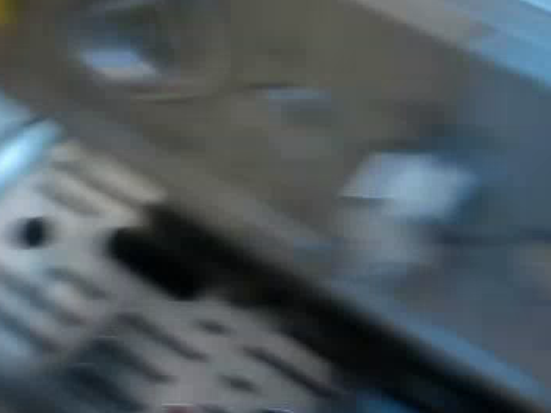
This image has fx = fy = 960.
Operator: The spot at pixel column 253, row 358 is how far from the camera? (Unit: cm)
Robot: 40.4 cm.
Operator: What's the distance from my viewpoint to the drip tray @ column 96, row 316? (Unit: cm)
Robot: 41.3 cm.
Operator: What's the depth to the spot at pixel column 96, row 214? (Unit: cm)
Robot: 44.5 cm.
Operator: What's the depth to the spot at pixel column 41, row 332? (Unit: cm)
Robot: 40.8 cm.
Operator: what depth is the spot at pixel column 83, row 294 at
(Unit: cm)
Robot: 42.0 cm.
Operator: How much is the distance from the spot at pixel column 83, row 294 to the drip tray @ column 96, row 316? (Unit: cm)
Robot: 1.3 cm.
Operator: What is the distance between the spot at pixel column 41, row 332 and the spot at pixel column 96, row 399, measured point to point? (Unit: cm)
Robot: 4.1 cm.
